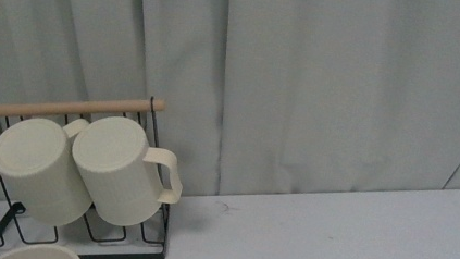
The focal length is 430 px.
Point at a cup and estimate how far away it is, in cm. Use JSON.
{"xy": [116, 160], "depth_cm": 41.6}
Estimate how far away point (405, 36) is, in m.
0.50
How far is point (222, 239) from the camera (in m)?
0.55
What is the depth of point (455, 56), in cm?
50.5
